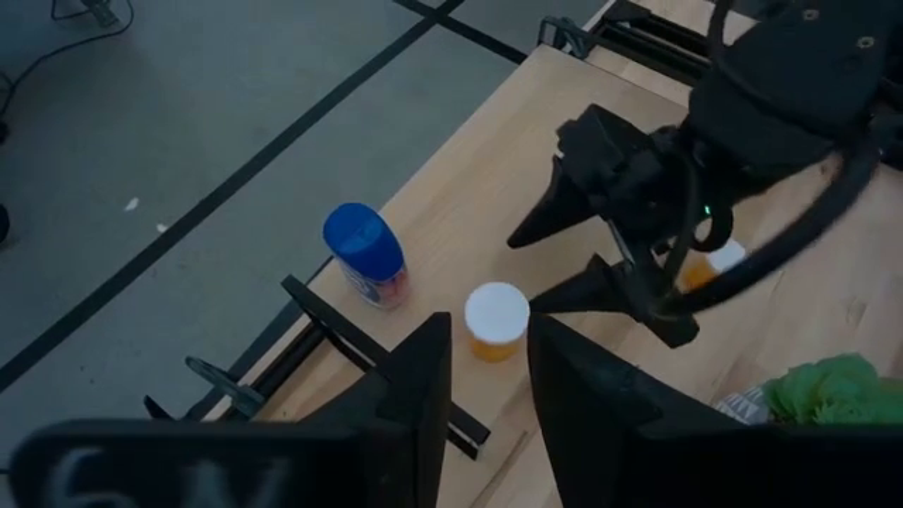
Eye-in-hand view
- How wide do my fingers need to spread to hold the bottle at [359, 237]? (in metres)
- 0.045 meters
- What is the direct line distance between the white cap at [497, 308] and the bottle at [359, 237]? (in metres)
- 0.108 meters
